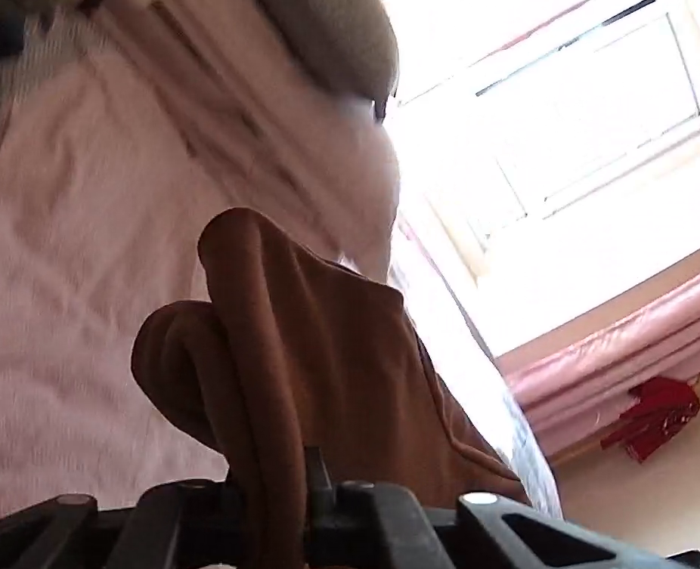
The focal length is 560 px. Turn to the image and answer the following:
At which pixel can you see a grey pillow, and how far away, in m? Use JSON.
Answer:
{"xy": [305, 16], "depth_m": 0.648}

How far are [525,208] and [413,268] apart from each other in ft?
5.454

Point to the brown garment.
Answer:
(312, 356)

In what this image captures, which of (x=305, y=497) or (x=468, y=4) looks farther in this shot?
(x=468, y=4)

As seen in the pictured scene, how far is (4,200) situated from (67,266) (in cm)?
7.0

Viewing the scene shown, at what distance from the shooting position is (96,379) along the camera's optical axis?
36.3 cm

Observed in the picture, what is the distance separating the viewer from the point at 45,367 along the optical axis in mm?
323

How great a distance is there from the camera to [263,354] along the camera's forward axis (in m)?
0.112

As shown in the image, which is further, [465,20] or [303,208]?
[465,20]

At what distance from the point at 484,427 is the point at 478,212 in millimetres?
1731

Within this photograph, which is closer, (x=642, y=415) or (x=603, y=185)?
(x=642, y=415)

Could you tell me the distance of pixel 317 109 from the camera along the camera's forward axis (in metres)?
0.693

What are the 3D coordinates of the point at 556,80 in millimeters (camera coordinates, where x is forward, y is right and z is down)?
(2389, 959, -935)

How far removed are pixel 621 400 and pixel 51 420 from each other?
7.730ft

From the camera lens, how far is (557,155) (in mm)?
2601

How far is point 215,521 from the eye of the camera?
3.76 inches

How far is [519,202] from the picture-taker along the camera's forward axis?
275.2 centimetres

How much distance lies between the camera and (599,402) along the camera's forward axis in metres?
2.220

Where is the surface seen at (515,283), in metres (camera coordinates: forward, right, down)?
(2.634, 0.785, -0.012)
